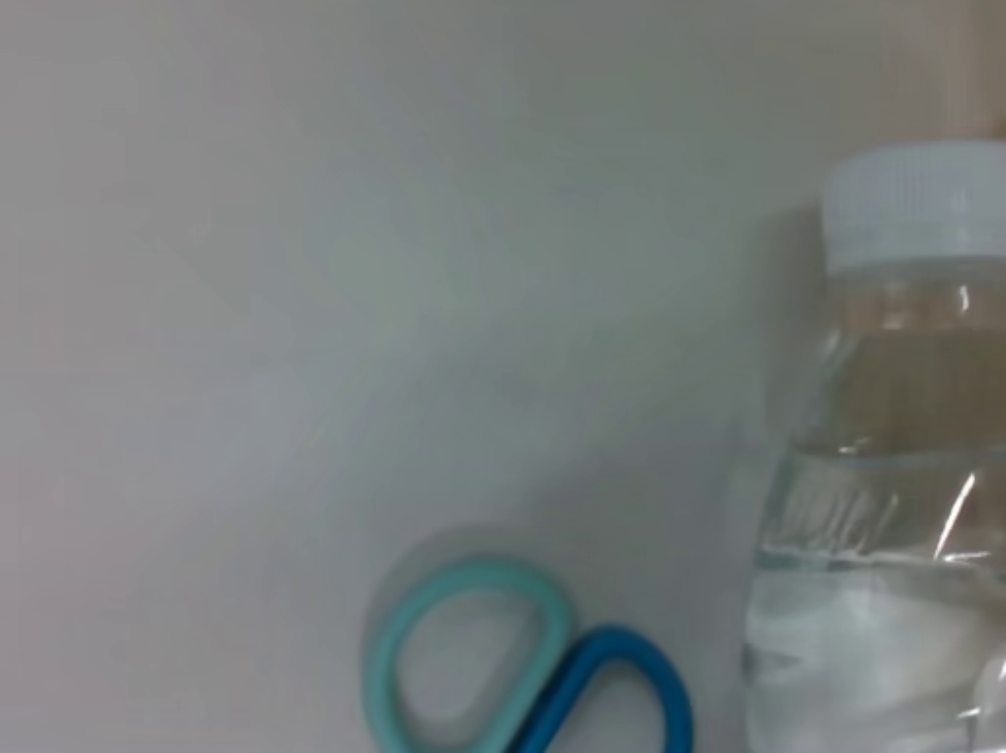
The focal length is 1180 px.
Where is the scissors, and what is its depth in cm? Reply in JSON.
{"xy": [538, 701], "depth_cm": 18.5}
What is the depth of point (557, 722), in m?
0.182
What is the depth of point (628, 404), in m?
0.194
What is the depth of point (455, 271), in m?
0.192
